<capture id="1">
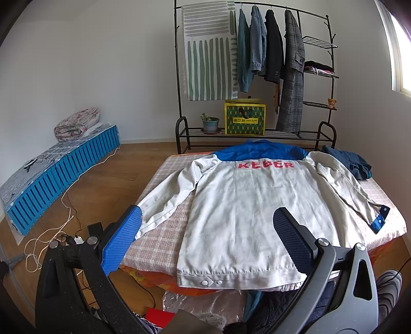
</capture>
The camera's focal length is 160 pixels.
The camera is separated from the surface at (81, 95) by 159.7 centimetres.
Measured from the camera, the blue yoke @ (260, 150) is 79.9 centimetres away.
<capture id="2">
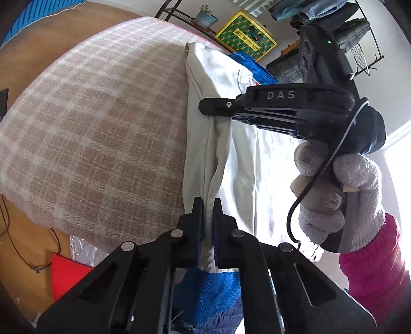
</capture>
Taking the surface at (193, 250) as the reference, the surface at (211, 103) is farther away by 10.5 centimetres.
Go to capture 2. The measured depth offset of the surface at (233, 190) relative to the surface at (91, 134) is 5.1 centimetres.
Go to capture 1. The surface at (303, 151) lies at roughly 72.7 centimetres from the camera.
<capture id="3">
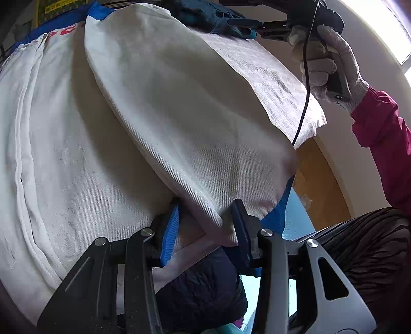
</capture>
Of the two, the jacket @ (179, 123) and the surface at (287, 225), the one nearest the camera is the jacket @ (179, 123).
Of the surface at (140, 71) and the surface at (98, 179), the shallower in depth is the surface at (98, 179).
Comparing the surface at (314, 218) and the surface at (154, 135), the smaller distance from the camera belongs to the surface at (154, 135).
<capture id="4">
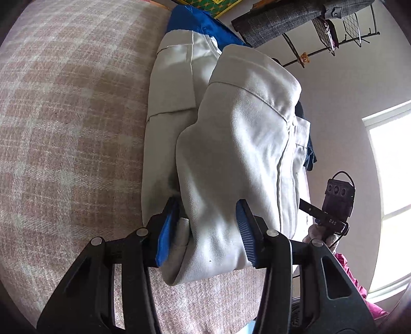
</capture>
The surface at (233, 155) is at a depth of 11.5 centimetres.
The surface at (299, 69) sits 126.4 centimetres from the camera.
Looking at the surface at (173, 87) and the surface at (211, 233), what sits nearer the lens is the surface at (211, 233).
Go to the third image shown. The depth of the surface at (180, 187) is 11.3 centimetres.
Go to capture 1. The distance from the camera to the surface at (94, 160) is 153.7 centimetres.
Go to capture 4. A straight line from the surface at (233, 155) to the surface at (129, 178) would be 9.0 centimetres long.
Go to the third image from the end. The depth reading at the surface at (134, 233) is 13.4 centimetres.
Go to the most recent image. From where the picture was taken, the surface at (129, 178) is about 12.7 centimetres away.
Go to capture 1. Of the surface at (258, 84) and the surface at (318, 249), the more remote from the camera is the surface at (258, 84).
